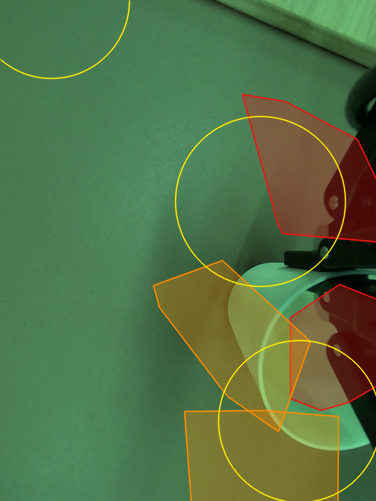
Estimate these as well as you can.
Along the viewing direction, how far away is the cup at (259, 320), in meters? The camera is 0.127 m from the cup at (259, 320).
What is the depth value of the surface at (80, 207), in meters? I'd say 0.198 m.
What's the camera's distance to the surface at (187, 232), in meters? About 0.203 m.
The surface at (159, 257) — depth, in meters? 0.203 m or so.
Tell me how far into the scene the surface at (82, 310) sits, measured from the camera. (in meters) The surface at (82, 310) sits about 0.201 m away.
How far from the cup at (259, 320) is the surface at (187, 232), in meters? Approximately 0.092 m.
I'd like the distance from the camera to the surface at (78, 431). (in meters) I'd say 0.204 m.
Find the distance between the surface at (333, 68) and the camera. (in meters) Maybe 0.205 m.
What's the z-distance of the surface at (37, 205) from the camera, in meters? Its depth is about 0.196 m.
